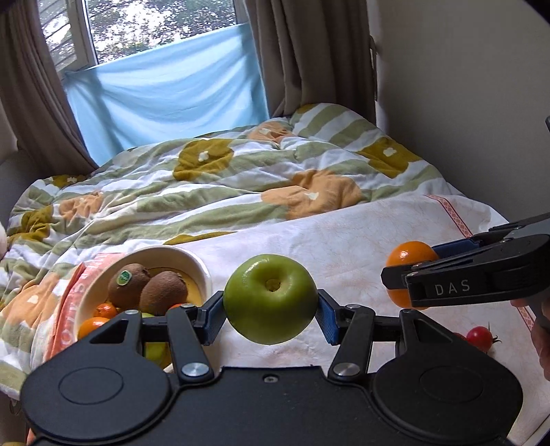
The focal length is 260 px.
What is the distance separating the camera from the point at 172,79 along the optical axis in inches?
45.46

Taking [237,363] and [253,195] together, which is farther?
[253,195]

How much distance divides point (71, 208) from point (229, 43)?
1140 millimetres

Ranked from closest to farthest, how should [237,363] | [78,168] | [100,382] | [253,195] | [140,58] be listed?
[100,382] < [237,363] < [253,195] < [140,58] < [78,168]

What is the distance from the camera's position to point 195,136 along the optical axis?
138.0 cm

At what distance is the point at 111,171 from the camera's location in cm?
108.5

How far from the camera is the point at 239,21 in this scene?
1.004 m

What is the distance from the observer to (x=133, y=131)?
4.208 ft

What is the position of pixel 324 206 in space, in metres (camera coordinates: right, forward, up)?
(0.141, 0.671, 0.086)

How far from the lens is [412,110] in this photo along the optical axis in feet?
3.124

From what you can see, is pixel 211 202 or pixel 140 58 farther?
pixel 140 58

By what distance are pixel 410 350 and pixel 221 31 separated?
1525 millimetres

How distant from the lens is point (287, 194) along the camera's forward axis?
718 millimetres

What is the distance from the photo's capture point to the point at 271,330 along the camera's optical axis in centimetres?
12.4

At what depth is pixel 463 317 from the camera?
0.729ft

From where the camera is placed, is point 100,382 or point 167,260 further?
point 167,260

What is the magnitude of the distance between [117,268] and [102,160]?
1416mm

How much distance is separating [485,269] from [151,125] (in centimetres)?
160.1

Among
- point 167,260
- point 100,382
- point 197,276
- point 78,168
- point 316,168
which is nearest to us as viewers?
point 100,382

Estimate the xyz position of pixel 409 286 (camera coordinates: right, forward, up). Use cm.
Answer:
(7.7, 12.7, -2.7)

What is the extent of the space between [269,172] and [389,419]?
0.802m

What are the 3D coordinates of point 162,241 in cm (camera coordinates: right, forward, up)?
(-31.4, 69.3, -0.8)

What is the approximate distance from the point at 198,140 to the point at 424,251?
39.39 inches
